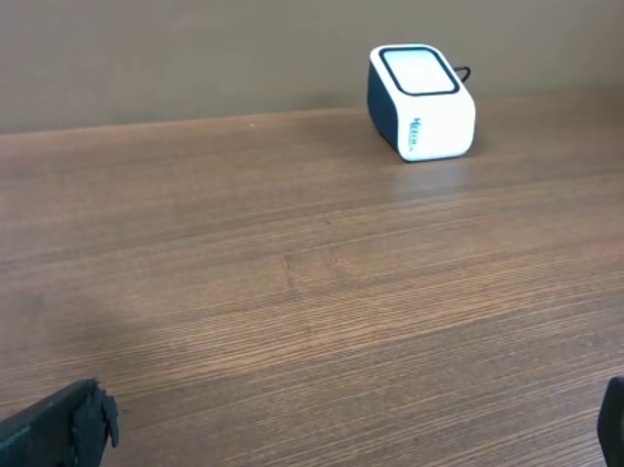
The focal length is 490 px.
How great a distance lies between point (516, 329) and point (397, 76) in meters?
0.299

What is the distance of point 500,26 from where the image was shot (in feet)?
2.103

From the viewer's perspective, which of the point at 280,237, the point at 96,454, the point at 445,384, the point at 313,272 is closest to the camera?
the point at 96,454

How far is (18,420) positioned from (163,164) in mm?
444

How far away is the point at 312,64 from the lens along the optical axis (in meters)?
0.609

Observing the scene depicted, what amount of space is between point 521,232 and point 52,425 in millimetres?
393

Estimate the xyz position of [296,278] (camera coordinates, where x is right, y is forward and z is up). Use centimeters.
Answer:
(-1.0, 36.0, -3.2)

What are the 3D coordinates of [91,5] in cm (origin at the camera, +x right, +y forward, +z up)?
(-22.3, 51.9, 23.3)

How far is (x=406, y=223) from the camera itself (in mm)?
416

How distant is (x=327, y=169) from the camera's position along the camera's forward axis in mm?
494

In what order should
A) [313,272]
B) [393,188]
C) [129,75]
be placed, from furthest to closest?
1. [129,75]
2. [393,188]
3. [313,272]

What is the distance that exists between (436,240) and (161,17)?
0.381 metres

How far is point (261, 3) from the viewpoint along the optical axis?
1.827 feet

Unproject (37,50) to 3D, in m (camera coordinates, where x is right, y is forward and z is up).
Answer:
(-0.282, 0.530, 0.189)

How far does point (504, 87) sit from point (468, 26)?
0.116 meters

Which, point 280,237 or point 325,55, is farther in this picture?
point 325,55

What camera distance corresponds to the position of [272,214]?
427 millimetres

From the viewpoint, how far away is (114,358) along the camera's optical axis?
30.2 centimetres

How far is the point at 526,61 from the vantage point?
0.681 m

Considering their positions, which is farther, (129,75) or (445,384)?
(129,75)

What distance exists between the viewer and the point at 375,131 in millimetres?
572

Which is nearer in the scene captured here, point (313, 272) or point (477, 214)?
point (313, 272)

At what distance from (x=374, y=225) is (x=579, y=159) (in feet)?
0.908
